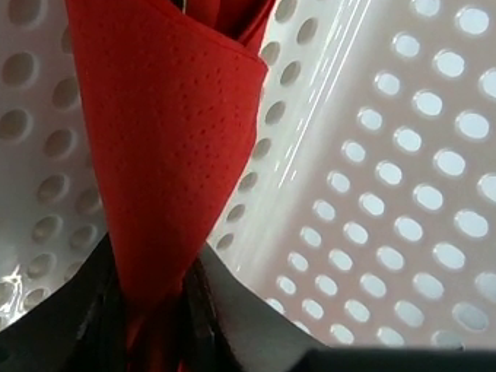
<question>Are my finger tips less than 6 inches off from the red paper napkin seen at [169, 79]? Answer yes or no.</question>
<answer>yes</answer>
